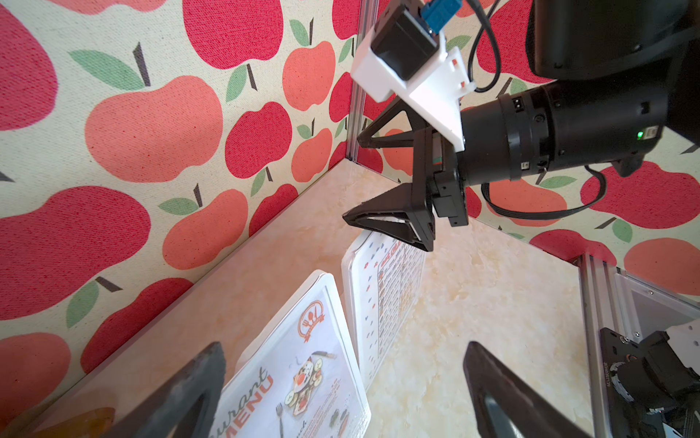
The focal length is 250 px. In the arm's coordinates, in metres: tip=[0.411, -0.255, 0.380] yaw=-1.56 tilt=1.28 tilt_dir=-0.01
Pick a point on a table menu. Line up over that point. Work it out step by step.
Table menu: at (382, 295)
Where the gripper would land: below the picture
Offset right in the picture ≈ 0.060 m
Offset up in the picture ≈ 0.123 m
Picture right, in the arm's axes = (cos(yaw), sin(yaw)) = (cos(-1.56), sin(-1.56)) = (0.011, -1.000)
Picture up, in the arm's axes = (-sin(yaw), cos(yaw)) = (1.000, 0.011)
Move = offset right × picture right + offset up × picture up = 0.060 × (0.011, -1.000) + 0.123 × (1.000, 0.011) = (0.124, -0.059) m
New position = tip + move = (0.411, -0.255) + (0.124, -0.059) = (0.535, -0.314) m
Distance to move = √(0.124² + (-0.059)²) = 0.137 m
Lined up already (within 0.02 m)? 0.137 ≥ 0.02, so no
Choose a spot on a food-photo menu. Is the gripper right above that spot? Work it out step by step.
Food-photo menu: at (303, 379)
Where the gripper would land: below the picture
Offset right in the picture ≈ -0.025 m
Offset up in the picture ≈ 0.025 m
Picture right, in the arm's axes = (cos(yaw), sin(yaw)) = (cos(-1.56), sin(-1.56)) = (0.011, -1.000)
Picture up, in the arm's axes = (-sin(yaw), cos(yaw)) = (1.000, 0.011)
Move = offset right × picture right + offset up × picture up = -0.025 × (0.011, -1.000) + 0.025 × (1.000, 0.011) = (0.025, 0.025) m
New position = tip + move = (0.411, -0.255) + (0.025, 0.025) = (0.436, -0.230) m
Distance to move = √(0.025² + 0.025²) = 0.035 m
Lined up (within 0.02 m)? 0.035 ≥ 0.02, so no
